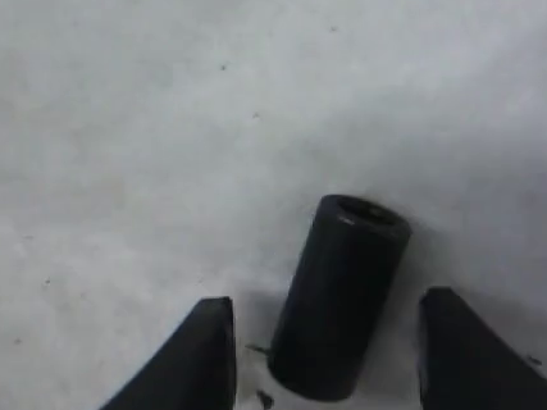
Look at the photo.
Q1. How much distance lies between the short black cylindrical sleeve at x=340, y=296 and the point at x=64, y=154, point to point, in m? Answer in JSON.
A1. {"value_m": 0.067}

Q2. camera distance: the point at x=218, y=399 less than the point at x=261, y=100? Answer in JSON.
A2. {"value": true}

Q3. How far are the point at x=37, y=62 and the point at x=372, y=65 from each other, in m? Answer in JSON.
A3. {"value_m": 0.071}

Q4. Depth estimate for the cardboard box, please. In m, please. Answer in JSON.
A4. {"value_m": null}

